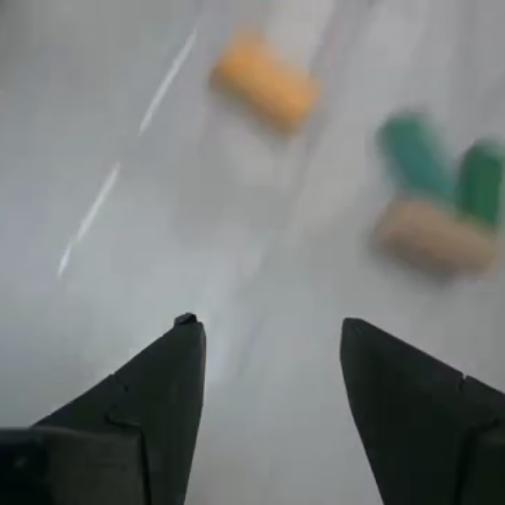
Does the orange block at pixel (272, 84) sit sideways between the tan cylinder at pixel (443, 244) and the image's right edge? no
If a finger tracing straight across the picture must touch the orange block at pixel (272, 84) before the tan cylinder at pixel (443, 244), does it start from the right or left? left
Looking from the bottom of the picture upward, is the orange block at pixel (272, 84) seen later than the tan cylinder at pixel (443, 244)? yes
